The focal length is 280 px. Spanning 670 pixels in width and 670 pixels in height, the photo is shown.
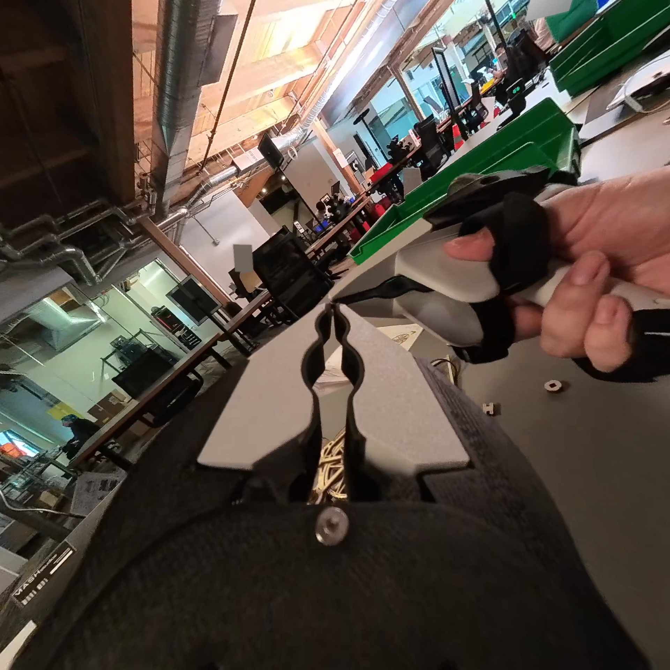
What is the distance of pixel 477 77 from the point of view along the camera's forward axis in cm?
439.5

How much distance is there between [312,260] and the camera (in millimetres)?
2408

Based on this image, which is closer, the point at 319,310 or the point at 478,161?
the point at 319,310

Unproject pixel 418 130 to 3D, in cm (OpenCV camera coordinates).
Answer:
(115.0, -282.2, 388.3)

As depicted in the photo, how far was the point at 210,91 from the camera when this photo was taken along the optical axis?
4.051 m

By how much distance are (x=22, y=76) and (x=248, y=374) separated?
4368mm

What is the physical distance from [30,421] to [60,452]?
745 millimetres

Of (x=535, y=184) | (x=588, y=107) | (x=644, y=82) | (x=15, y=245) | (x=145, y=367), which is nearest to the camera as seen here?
(x=535, y=184)

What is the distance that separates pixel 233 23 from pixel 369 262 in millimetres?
3661

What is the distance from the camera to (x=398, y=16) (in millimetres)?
4735

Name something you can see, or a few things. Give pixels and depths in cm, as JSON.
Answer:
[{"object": "table", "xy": [581, 488], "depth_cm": 13.7}]

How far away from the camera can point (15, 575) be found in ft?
10.745

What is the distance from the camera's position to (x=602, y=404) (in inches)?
6.24

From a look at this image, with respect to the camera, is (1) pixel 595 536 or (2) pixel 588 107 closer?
(1) pixel 595 536

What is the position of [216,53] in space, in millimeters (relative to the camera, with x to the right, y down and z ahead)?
(-1112, -2633, 2630)

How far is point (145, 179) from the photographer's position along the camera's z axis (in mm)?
4036

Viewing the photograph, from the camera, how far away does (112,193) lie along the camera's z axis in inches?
164.81

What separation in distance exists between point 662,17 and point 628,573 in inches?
38.82
